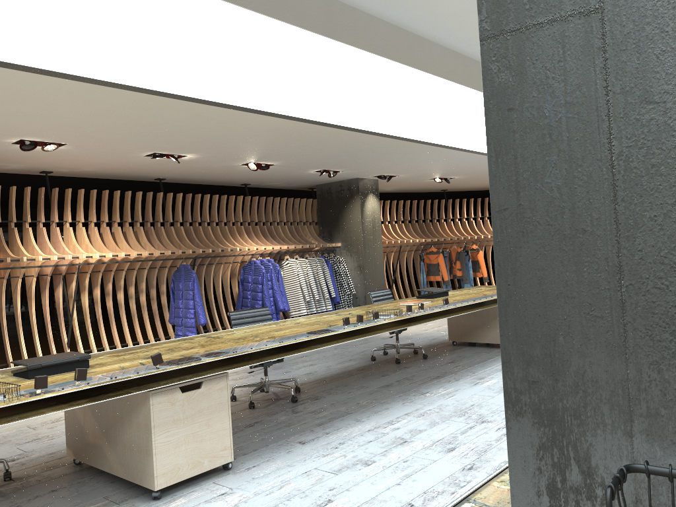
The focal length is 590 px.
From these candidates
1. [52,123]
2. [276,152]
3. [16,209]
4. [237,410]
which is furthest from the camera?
[16,209]

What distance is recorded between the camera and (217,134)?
259 inches

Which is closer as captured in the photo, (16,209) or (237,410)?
(237,410)

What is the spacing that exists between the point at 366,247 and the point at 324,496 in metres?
8.10

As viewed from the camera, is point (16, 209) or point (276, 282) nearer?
point (276, 282)

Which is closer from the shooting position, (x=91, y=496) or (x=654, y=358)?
(x=654, y=358)

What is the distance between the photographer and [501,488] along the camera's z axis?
4.76 ft

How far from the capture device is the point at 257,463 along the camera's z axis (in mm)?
3877

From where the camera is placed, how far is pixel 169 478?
3.42 metres

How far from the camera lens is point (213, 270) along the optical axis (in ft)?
32.9

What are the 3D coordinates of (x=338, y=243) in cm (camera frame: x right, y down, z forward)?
(1, 0, 1156)

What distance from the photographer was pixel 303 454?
399 cm

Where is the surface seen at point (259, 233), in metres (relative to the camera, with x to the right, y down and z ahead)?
(-1.45, -0.19, 10.84)

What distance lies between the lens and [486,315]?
7.64 metres

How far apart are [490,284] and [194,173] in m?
13.2

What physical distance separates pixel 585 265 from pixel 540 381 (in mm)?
210

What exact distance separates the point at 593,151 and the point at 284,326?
4.35m

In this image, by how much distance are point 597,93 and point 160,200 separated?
29.8 ft

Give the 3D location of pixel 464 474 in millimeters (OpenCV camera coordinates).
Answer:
(748, 1367, 3465)

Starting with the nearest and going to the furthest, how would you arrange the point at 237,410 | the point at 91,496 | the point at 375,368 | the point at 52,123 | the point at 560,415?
the point at 560,415
the point at 91,496
the point at 237,410
the point at 52,123
the point at 375,368

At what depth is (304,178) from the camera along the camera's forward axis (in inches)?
426

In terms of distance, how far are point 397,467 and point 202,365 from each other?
142cm

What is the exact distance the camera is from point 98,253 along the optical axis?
25.5 feet
